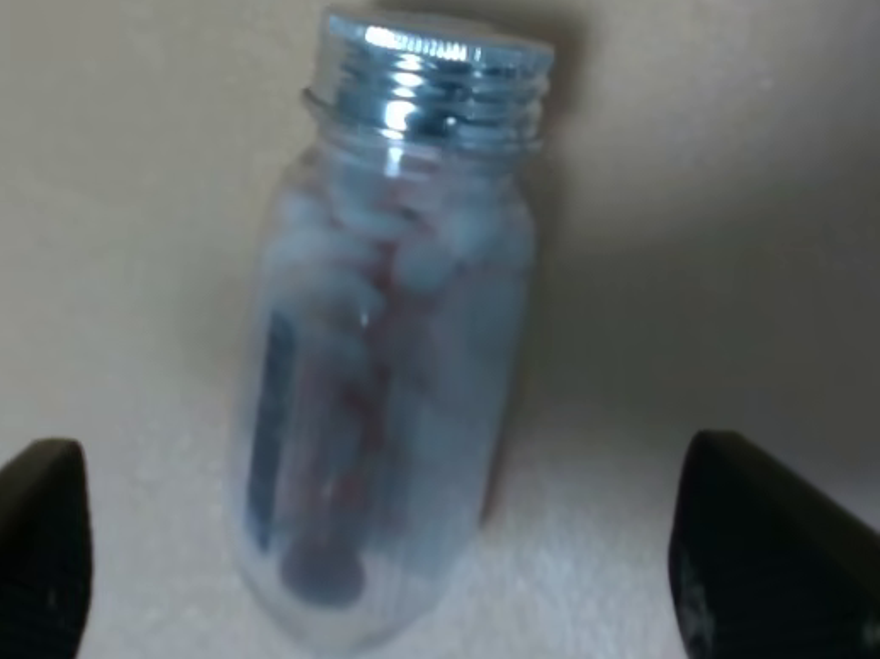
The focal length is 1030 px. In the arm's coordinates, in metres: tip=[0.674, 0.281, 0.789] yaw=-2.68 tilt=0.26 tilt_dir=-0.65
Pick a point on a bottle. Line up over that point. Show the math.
Bottle: pixel (398, 247)
Where the gripper would land: (382, 469)
Gap right in the image ≈ 0.003 m
Gap up in the image ≈ 0.031 m
Image right, in the arm's axes = (cos(yaw), sin(yaw)) = (cos(-2.68), sin(-2.68)) = (-0.895, -0.445)
Image up, in the arm's axes = (-sin(yaw), cos(yaw)) = (0.445, -0.895)
Move = gap right × image right + gap up × image up = 0.003 × (-0.895, -0.445) + 0.031 × (0.445, -0.895) = (0.011, -0.029) m
New position = tip + move = (0.674, 0.281) + (0.011, -0.029) = (0.685, 0.252) m
Length of the move = √(0.011² + (-0.029)²) = 0.031 m
Lined up to begin with (within 0.02 m)? 0.031 ≥ 0.02, so no
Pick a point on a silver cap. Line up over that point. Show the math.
Silver cap: pixel (444, 65)
Where the gripper would land: (382, 469)
Gap right in the image ≈ 0.008 m
Gap up in the image ≈ 0.052 m
Image right, in the arm's axes = (cos(yaw), sin(yaw)) = (cos(-2.68), sin(-2.68)) = (-0.895, -0.445)
Image up, in the arm's axes = (-sin(yaw), cos(yaw)) = (0.445, -0.895)
Move = gap right × image right + gap up × image up = 0.008 × (-0.895, -0.445) + 0.052 × (0.445, -0.895) = (0.016, -0.050) m
New position = tip + move = (0.674, 0.281) + (0.016, -0.050) = (0.690, 0.231) m
Length of the move = √(0.016² + (-0.050)²) = 0.052 m
Lined up to begin with (within 0.02 m)? 0.052 ≥ 0.02, so no
